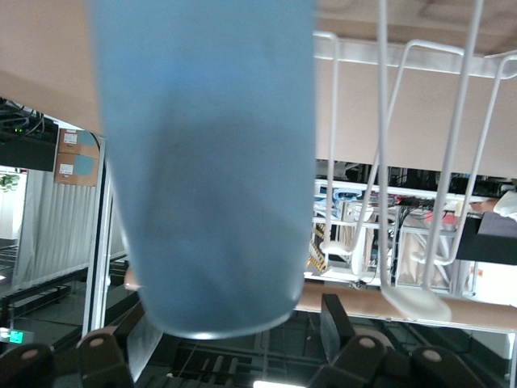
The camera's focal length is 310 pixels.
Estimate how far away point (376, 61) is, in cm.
24.3
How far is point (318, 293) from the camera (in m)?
0.165
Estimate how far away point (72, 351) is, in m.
0.111
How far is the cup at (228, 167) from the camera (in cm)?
10.8
